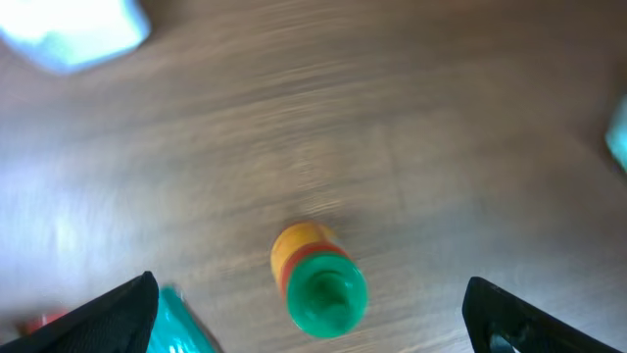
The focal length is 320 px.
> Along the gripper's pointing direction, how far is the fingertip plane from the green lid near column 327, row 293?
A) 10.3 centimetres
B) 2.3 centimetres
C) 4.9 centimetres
C) 4.9 centimetres
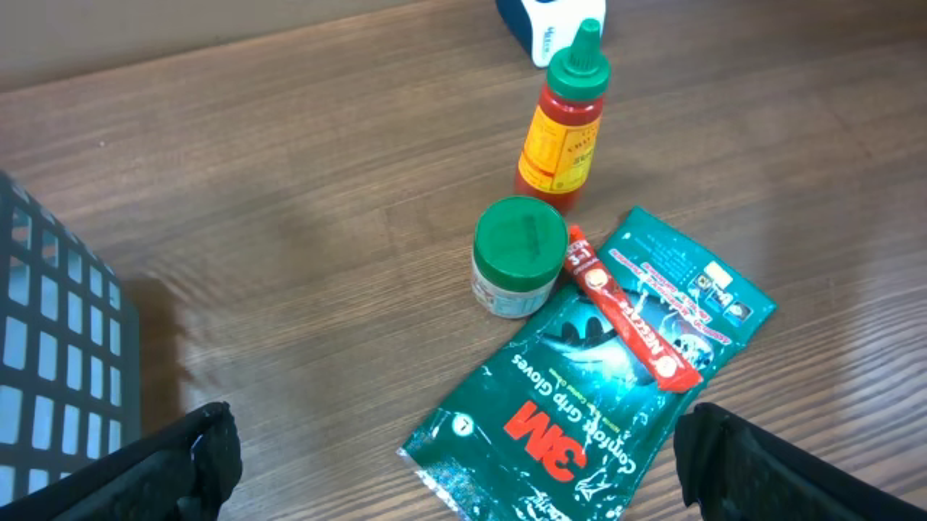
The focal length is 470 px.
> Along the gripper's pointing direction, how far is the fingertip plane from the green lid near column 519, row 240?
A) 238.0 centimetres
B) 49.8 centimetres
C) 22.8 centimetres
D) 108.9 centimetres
C) 22.8 centimetres
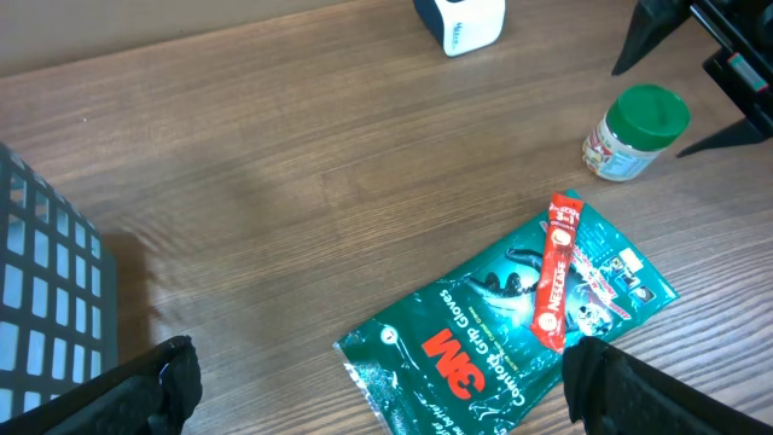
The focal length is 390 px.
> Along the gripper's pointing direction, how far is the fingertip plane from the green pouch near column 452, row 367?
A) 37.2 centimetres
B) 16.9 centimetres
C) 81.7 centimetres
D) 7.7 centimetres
B) 16.9 centimetres
